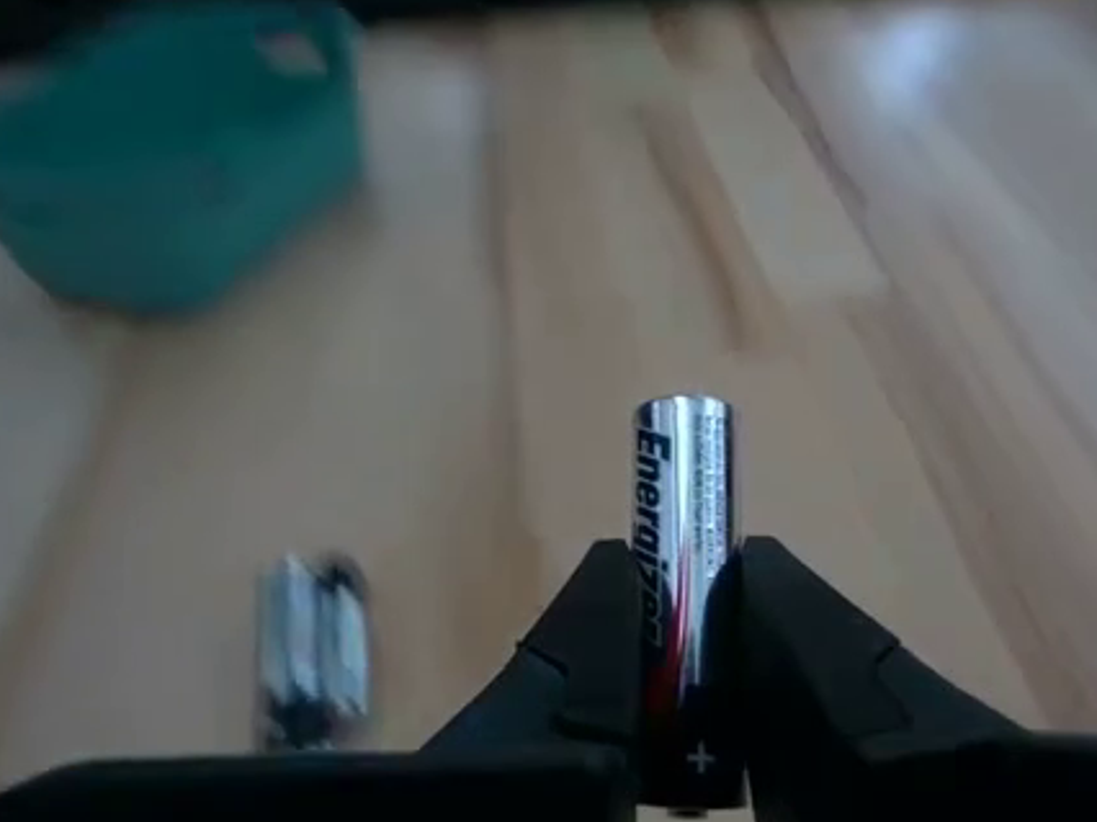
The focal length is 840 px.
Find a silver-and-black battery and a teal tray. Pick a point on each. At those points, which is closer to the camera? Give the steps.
Silver-and-black battery: pixel (683, 529), depth ≈ 10.2 cm
Teal tray: pixel (117, 181), depth ≈ 25.7 cm
Comparison: 10.2 < 25.7
Answer: silver-and-black battery
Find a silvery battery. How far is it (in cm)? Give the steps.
Position in the image: (312, 611)
Edge pixels: (258, 653), (366, 653)
Size in pixels = 366 − 258 = 108 px
Actual size ≈ 2.6 cm
Depth = focal length × actual size ÷ size in pixels = 840 × 2.6 ÷ 108 = 20.2 cm
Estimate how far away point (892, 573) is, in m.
0.213
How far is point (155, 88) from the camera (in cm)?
36.8
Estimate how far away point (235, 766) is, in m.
0.036
